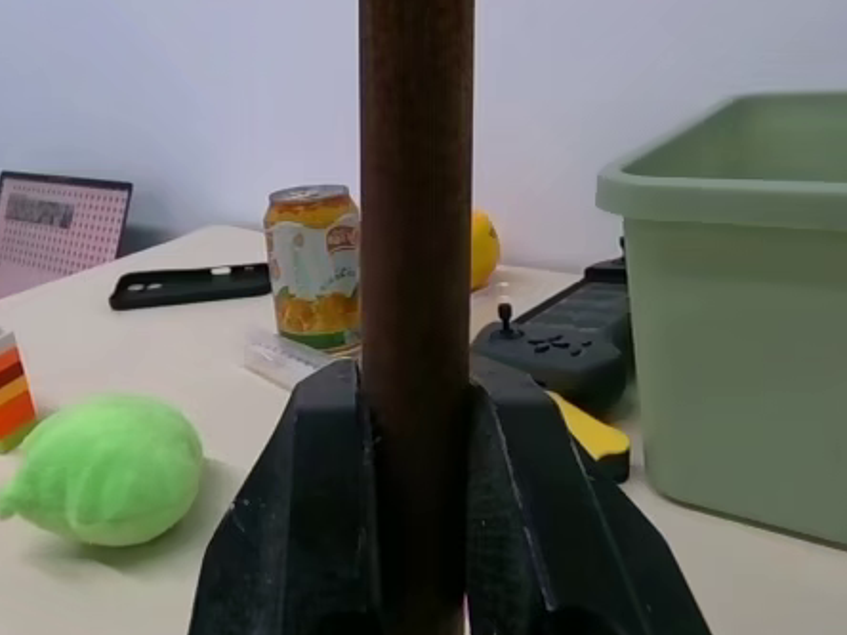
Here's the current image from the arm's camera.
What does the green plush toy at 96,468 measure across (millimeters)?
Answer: Around 80 mm.
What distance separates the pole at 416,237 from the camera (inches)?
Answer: Around 3.1 in.
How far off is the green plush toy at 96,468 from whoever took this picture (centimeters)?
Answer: Around 31.8 cm.
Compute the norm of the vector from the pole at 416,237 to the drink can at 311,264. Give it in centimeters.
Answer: Around 41.8 cm.
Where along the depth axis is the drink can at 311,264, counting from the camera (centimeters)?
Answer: Around 49.5 cm.
